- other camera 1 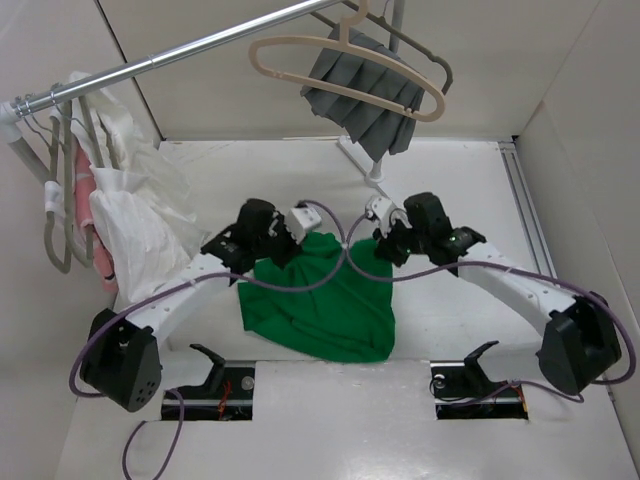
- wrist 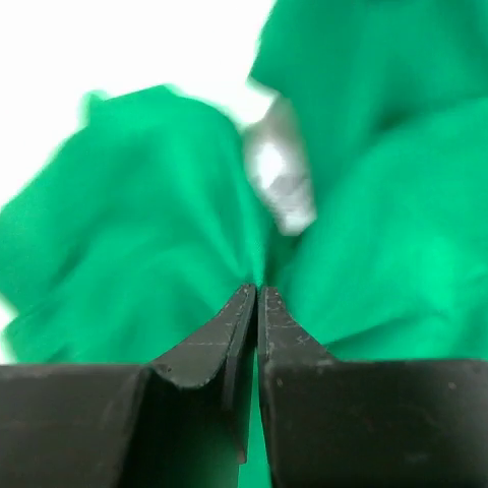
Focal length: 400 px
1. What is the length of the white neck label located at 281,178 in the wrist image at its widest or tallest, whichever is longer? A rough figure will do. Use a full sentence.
From one end to the other, the white neck label located at 281,178 in the wrist image is roughly 7 cm.
